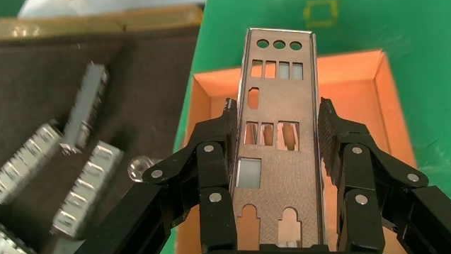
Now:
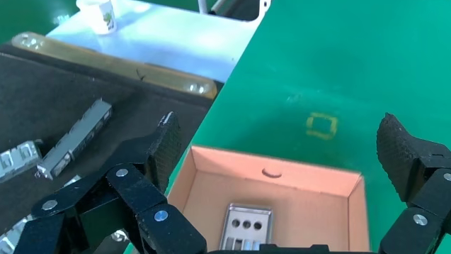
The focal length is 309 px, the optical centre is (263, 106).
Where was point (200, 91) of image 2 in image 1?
[186, 20]
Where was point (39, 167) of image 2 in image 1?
[62, 144]
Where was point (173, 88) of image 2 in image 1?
[159, 27]
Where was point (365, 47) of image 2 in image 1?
out of view
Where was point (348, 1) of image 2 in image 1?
out of view
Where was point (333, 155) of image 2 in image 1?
[342, 40]
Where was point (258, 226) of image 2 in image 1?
hidden
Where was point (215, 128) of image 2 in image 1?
[213, 52]
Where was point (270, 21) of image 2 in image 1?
out of view
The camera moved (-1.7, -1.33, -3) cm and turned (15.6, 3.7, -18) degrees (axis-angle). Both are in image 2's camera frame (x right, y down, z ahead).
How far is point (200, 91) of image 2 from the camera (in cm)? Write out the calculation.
In image 1: (186, 20)
Lens distortion: small
With the camera's turn undone = (186, 20) rotated by (-15.6, -3.7, 18) degrees = (186, 83)
Parallax in x = 186 - 200 = -14 px
Pixels from centre = 186 - 263 = -77 px
Depth = (focal length × move right - pixels from centre × move ahead) / parallax = (309 × (-1.7) - (-77) × (-3)) / (-14) = (-525.3 - 231) / (-14) = -756.3 / (-14) = 54.0 cm
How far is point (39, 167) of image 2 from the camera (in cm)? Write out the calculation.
In image 1: (62, 144)
Lens distortion: small
With the camera's turn undone = (62, 144) rotated by (-15.6, -3.7, 18) degrees = (7, 161)
Parallax in x = 7 - 39 = -32 px
Pixels from centre = 7 - 263 = -256 px
Depth = (focal length × move right - pixels from centre × move ahead) / parallax = (309 × (-1.7) - (-256) × (-3)) / (-32) = (-525.3 - 768) / (-32) = -1293.3 / (-32) = 40.4 cm
